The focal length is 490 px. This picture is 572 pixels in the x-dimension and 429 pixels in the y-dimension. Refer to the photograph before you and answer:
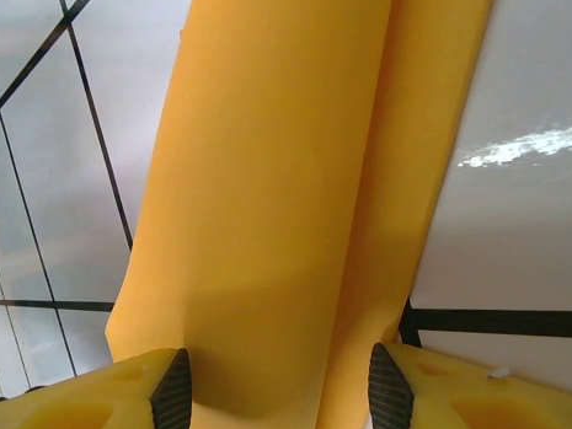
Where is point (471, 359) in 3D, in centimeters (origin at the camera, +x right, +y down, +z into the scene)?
(3.1, 2.4, 8.3)

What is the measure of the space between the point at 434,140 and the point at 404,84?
0.01 meters

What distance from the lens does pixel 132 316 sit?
10.8cm

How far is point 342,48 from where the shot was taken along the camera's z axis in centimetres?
7.5

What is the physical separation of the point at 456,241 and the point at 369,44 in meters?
0.03

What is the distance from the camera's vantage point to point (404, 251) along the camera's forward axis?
0.281 feet

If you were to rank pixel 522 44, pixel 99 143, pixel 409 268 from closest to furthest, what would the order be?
pixel 522 44 → pixel 409 268 → pixel 99 143

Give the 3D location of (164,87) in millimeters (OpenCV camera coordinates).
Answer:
(-32, -33, 125)

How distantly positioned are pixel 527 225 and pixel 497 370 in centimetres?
2.4

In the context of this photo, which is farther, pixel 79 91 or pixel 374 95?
pixel 79 91

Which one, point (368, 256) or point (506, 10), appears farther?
point (368, 256)

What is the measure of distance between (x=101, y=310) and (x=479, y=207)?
163mm

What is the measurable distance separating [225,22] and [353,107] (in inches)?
1.04

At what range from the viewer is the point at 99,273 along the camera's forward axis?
0.609 ft

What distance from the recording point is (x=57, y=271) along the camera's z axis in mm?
220

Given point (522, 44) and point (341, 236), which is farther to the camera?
point (341, 236)

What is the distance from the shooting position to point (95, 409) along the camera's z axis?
0.07 metres

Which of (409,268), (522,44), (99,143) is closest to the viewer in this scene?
(522,44)

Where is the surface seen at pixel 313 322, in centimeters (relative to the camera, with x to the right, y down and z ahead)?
(0.5, 2.0, 9.0)

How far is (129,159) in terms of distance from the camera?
0.483 feet

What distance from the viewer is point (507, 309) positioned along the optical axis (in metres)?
0.08

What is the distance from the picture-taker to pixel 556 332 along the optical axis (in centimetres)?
7.2
